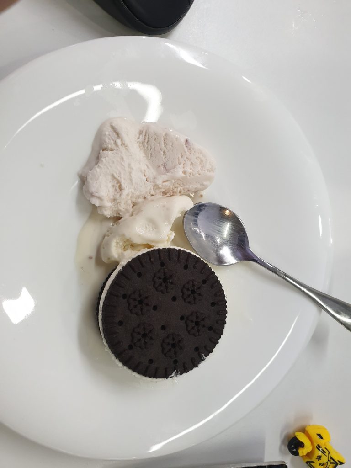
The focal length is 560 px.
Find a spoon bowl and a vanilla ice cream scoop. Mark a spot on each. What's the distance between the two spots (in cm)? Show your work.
Spoon bowl: at (216, 234), depth ≈ 33.7 cm
Vanilla ice cream scoop: at (142, 166), depth ≈ 31.7 cm
Difference in the image plane ≈ 5.8 cm
Depth difference = 33.7 − 31.7 = 2.0 cm
Total distance = √(difference in the image plane² + depth difference²) = √(5.8² + 2.0²) = 6.1 cm
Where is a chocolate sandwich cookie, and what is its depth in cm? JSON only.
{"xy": [162, 312], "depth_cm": 30.9}
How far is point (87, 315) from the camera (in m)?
0.318
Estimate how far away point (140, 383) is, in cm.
32.1
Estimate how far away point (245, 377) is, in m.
0.330
